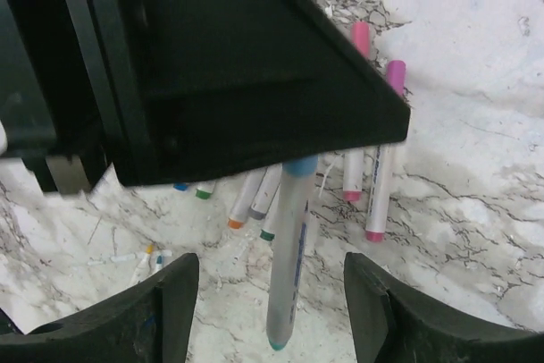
The pen at (298,173) sideways from the fingers: how far? [cm] Number only. Use signs: + is right.
+1.1

What's the remaining forward stroke to the pen at (298,173)? [cm] Number only.
0.5

